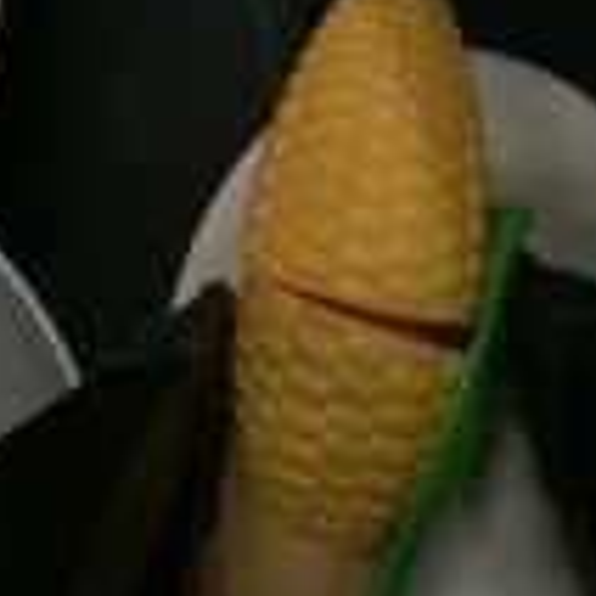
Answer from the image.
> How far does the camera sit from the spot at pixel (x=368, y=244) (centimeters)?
12.4 cm
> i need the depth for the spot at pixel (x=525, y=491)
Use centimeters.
14.9 cm
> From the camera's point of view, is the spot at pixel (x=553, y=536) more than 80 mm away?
yes
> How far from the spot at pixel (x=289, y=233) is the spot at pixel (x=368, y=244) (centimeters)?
1.2 cm
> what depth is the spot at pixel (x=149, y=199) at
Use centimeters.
16.6 cm
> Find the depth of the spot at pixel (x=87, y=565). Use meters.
0.078 m
